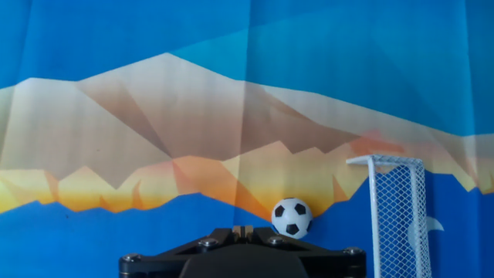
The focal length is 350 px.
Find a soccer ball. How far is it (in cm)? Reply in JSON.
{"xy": [292, 217], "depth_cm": 27.6}
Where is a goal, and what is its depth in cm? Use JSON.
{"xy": [397, 208], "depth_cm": 31.1}
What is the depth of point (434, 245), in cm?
31.0
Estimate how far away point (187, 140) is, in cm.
31.2
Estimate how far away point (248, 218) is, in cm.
30.4
